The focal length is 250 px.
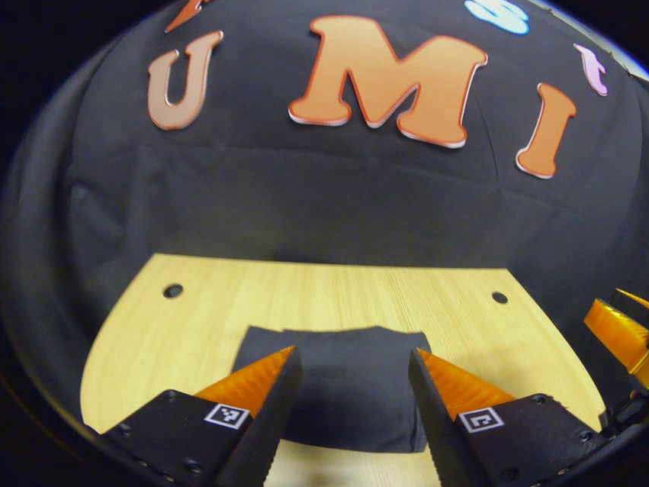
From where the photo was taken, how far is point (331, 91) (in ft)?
1.20

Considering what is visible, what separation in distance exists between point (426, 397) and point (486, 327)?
0.46 metres

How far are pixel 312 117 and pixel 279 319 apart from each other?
0.43 metres

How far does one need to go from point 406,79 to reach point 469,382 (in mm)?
479

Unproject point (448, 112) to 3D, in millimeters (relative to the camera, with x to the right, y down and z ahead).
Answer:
(218, -281, 348)

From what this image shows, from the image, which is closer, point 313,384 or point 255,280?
point 313,384

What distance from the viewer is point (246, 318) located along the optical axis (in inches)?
16.78

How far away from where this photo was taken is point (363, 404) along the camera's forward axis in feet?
0.87

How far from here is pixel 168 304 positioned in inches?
16.88

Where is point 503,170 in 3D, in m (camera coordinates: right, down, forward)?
(0.383, -0.190, 0.406)

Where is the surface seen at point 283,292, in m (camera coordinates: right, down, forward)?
(-0.089, 0.117, 0.505)

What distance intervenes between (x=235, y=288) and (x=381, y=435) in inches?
16.82

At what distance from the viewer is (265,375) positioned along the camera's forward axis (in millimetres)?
121

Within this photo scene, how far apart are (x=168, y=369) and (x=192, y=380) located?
53 mm

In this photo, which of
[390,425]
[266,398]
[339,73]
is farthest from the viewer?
[339,73]

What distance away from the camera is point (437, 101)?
33.9 cm

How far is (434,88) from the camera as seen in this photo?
1.048 ft

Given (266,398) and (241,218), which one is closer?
(266,398)

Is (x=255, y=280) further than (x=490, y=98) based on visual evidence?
Yes

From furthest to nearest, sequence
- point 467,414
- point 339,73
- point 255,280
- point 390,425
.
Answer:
point 255,280 > point 339,73 > point 390,425 > point 467,414

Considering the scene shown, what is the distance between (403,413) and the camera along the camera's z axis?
0.25 m

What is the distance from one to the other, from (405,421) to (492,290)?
497 millimetres

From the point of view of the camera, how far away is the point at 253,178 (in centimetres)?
49.5
